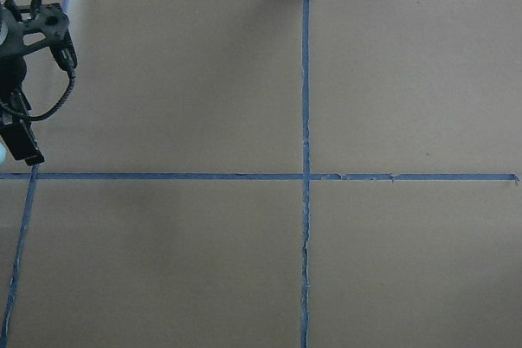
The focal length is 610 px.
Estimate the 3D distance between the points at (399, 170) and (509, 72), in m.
0.260
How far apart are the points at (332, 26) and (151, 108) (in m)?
0.324
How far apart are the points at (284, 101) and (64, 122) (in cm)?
33.9
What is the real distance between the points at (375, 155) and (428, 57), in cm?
20.4
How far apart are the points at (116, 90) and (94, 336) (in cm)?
38.7
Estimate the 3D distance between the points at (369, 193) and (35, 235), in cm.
48.0
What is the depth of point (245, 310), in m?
0.825
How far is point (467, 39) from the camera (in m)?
0.986
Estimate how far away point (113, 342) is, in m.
0.807
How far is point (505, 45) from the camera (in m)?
0.981
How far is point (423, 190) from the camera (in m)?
0.893
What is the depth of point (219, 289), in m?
0.835
